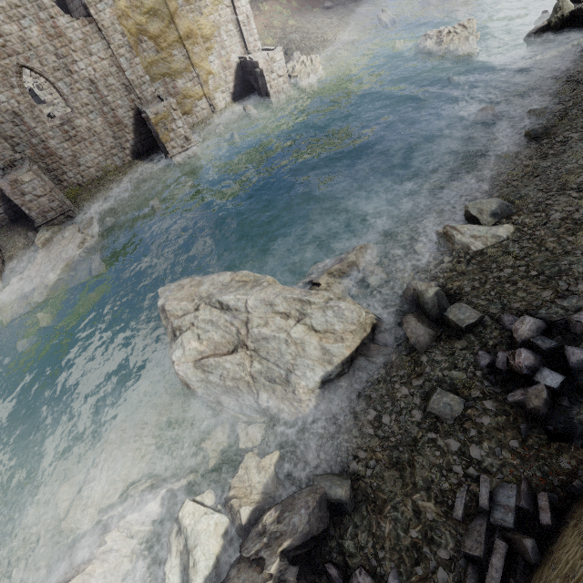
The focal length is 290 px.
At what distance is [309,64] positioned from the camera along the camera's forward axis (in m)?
24.0

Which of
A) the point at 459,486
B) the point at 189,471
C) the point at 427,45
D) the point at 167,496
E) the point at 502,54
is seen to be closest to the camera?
the point at 459,486

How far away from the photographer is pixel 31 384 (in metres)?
13.9

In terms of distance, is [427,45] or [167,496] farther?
[427,45]

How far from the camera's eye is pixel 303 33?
2836 cm

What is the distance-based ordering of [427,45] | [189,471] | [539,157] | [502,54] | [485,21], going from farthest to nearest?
1. [485,21]
2. [427,45]
3. [502,54]
4. [539,157]
5. [189,471]

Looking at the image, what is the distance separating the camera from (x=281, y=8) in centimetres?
2947

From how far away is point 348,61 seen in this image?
82.0 ft

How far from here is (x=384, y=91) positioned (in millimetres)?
21109

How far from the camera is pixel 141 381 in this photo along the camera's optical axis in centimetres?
1238

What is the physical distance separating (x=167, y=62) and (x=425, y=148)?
19.3m

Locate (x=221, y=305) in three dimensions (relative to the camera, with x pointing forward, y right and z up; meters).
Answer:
(9.20, -2.20, -0.45)

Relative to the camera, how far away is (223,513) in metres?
7.23

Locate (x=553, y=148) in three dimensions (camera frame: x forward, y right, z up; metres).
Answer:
(11.03, 9.91, 5.43)

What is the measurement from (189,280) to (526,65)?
22.1 meters

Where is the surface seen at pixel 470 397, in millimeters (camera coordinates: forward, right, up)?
(6676, 4099, -2430)

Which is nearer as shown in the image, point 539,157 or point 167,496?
point 167,496

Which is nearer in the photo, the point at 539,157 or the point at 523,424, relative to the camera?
the point at 523,424

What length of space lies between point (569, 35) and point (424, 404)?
920 inches

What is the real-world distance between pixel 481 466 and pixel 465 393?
1.52m

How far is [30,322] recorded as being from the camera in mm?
16188

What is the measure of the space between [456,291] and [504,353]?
2.58 m

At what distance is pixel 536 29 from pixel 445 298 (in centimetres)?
2069
